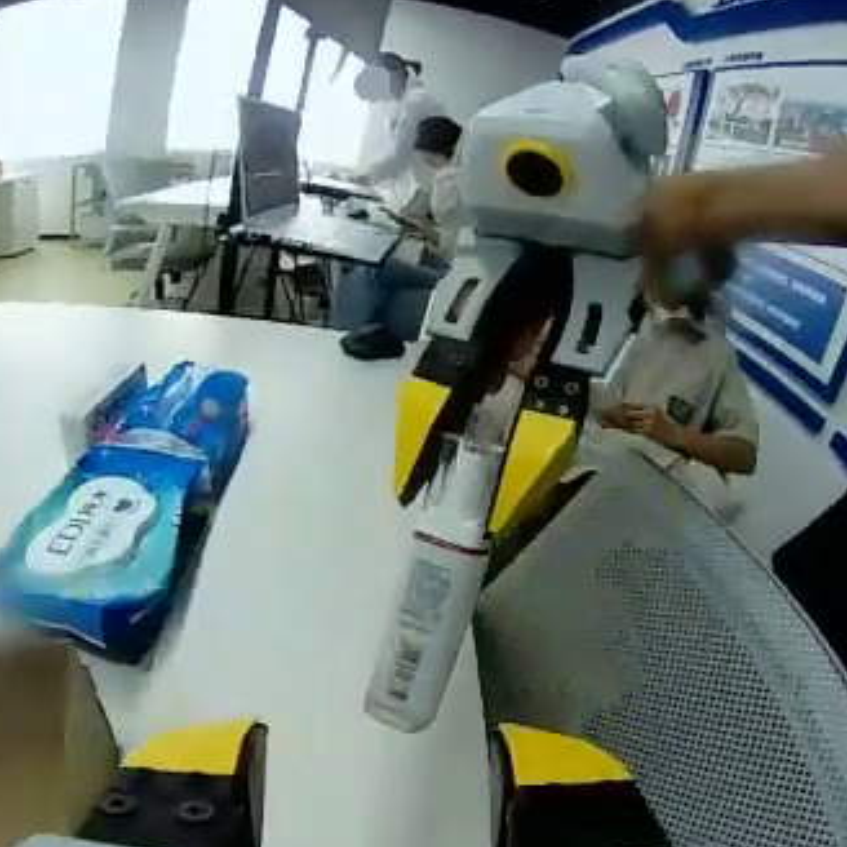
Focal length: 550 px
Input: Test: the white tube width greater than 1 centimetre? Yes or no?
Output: Yes
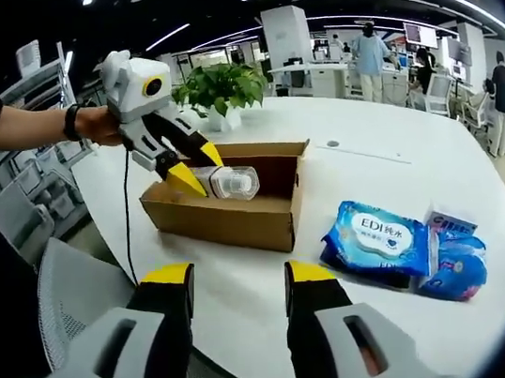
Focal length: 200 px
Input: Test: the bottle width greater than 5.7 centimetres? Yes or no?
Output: No
